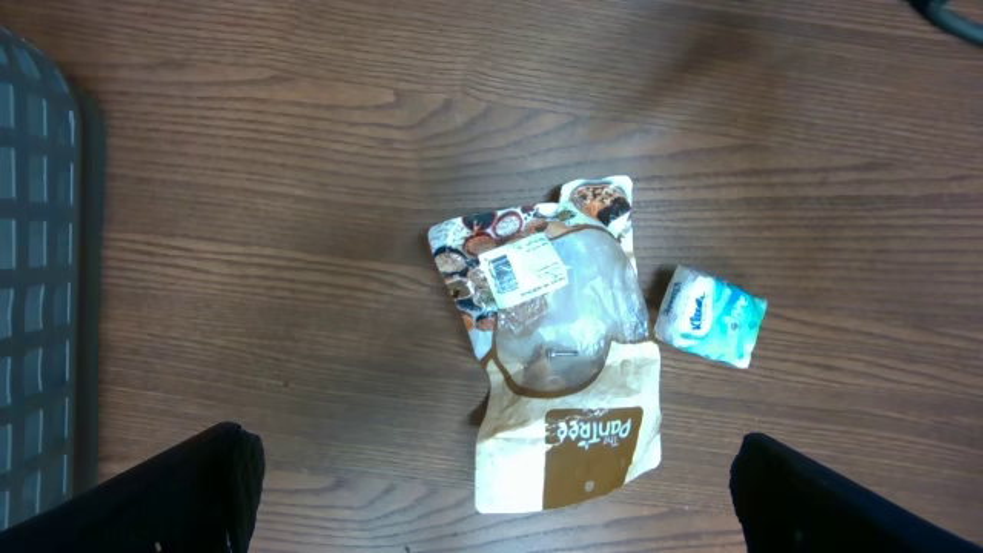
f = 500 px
Measured across, the white label @ <524, 268> comes to 5cm.
Taking depth into account, the white label @ <524, 268> and the small teal packet @ <711, 315> are 13cm apart.
The width of the small teal packet is 7cm.
Measured from the camera, the small teal packet is 33cm away.
